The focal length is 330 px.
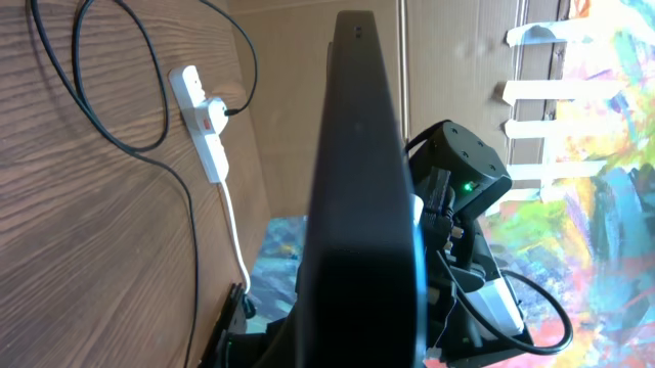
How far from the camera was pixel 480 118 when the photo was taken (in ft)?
3.139

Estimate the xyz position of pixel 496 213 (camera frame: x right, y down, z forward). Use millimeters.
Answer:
(551, 91, 1084)

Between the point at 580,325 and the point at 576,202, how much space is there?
1.805 feet

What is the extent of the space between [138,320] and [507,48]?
3.291ft

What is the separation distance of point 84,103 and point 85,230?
126 millimetres

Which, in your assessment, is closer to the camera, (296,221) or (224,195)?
(224,195)

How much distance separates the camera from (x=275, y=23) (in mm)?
865

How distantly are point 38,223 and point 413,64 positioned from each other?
2.835 feet

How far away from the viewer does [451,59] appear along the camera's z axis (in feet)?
2.930

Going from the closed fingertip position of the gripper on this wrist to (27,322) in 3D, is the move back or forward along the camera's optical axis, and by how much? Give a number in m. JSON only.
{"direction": "forward", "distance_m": 0.157}

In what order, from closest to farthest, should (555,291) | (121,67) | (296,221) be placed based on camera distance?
(121,67) < (296,221) < (555,291)

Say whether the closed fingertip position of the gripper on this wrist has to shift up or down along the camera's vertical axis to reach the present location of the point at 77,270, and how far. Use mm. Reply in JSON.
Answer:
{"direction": "down", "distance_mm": 45}

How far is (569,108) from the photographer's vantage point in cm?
94.4

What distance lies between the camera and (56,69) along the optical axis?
11.75 inches

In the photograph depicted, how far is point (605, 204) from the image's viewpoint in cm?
107.3

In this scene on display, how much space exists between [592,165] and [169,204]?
3.860 ft

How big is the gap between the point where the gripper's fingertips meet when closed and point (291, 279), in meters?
1.159

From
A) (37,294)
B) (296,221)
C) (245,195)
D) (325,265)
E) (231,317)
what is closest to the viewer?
(325,265)

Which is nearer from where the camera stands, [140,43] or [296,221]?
[140,43]

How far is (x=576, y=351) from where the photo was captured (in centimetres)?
132.1

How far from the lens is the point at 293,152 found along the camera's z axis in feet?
3.291

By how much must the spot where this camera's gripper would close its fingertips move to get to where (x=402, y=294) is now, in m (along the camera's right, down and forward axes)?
(0.011, -0.019, -0.049)

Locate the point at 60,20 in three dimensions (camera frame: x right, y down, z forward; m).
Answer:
(-0.253, -0.156, 0.312)

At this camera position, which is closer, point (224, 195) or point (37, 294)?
point (37, 294)

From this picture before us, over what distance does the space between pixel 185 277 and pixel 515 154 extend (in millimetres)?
958

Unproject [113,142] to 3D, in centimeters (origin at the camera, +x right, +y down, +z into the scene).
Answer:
(-23.6, -4.7, 36.2)

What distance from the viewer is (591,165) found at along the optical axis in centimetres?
101.6
